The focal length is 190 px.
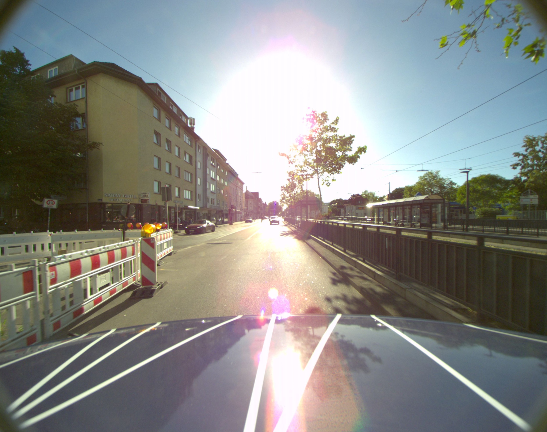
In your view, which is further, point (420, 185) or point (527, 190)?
point (420, 185)

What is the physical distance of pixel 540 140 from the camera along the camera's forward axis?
3169 centimetres

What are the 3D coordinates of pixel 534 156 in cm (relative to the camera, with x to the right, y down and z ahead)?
(4240, -1003, 3131)

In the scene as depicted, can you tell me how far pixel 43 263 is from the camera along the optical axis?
742cm

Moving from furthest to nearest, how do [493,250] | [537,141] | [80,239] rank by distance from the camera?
[537,141] > [493,250] > [80,239]

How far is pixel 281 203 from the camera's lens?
43.6m

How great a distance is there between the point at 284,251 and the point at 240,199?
6047 centimetres

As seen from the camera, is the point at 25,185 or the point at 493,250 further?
the point at 25,185

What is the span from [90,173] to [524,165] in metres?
62.1

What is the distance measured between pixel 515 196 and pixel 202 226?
51.9 m

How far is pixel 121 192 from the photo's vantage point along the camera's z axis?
57.2 feet

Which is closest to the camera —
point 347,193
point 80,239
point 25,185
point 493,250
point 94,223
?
point 80,239

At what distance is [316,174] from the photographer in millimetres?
11696

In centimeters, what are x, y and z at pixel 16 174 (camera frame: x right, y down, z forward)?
(-1753, -298, 1304)

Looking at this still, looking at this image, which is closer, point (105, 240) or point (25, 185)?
point (105, 240)

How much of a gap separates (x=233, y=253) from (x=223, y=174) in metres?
40.8

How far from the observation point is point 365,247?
15.9 ft

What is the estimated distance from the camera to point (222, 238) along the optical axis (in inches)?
606

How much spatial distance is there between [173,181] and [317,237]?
828 inches

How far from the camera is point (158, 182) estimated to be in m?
21.4

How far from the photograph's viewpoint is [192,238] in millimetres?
15651

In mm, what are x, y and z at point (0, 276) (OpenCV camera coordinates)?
(-8572, 1822, 6018)

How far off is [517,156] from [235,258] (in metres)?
51.7
